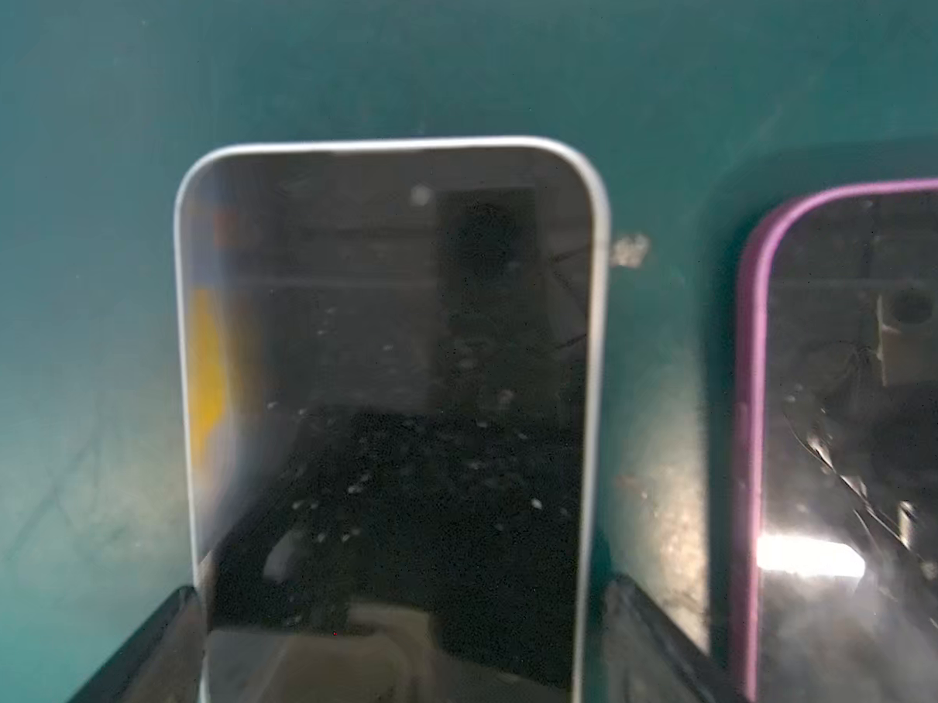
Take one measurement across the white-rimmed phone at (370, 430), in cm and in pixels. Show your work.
Actual span ≈ 7.3 cm
Opposite edges: (185, 430), (597, 430)
Span in pixels = 597 − 185 = 412 px
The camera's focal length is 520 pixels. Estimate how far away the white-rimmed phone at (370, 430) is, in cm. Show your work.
Depth = focal length × actual span ÷ span in pixels = 520 × 7.3 ÷ 412 = 9.2 cm
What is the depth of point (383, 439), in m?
0.089
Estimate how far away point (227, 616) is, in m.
0.098
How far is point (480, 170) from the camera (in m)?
0.083
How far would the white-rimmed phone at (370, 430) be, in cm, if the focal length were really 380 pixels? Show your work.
Depth = focal length × actual span ÷ span in pixels = 380 × 7.3 ÷ 412 = 6.7 cm
